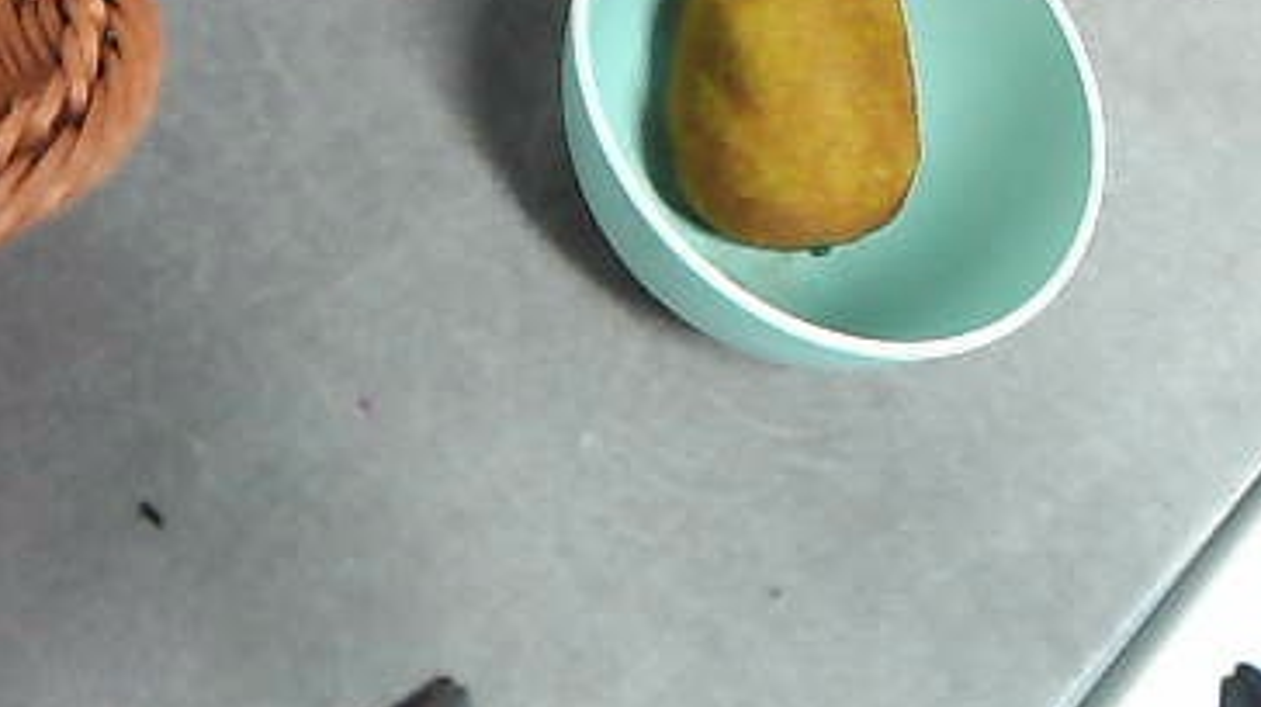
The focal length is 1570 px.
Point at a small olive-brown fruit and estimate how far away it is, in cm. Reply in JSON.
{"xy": [795, 88], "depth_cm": 32.4}
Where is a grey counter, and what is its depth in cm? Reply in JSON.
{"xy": [413, 511], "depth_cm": 30.7}
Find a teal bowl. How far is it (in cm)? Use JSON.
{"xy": [1051, 247], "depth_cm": 33.8}
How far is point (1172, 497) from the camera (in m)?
0.391
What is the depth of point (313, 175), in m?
0.320
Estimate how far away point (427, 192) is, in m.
0.331
